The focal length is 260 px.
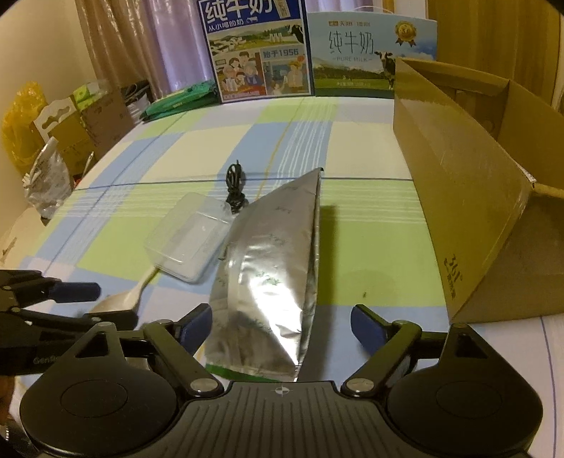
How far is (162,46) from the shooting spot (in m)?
1.227

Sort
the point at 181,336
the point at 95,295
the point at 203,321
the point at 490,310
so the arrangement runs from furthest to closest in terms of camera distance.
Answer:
1. the point at 95,295
2. the point at 490,310
3. the point at 203,321
4. the point at 181,336

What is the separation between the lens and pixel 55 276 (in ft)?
0.863

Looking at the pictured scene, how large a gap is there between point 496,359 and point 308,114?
1.612ft

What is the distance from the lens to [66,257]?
0.945 feet

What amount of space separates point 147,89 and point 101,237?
1.464 m

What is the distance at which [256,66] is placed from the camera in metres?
0.517

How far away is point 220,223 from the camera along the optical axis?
28.9cm

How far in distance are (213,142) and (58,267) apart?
0.326 meters

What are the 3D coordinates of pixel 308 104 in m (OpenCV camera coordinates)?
(0.055, -0.264, 0.519)

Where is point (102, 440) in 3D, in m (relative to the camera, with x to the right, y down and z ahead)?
(-0.034, 0.039, 0.029)

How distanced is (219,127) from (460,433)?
0.537m

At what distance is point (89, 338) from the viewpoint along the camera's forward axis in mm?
65

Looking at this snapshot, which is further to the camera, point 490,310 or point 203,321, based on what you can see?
point 490,310

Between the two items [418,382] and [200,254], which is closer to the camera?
[418,382]

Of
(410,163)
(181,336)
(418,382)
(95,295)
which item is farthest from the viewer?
(410,163)

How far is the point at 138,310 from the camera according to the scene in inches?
8.52

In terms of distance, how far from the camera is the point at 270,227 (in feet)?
0.560

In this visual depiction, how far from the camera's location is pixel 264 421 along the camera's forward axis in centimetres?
4.4

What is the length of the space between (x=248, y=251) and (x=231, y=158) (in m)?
0.264

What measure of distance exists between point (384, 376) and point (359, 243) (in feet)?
0.629

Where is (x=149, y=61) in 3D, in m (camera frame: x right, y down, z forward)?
(-0.807, -1.043, 1.259)

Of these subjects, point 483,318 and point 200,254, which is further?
point 200,254
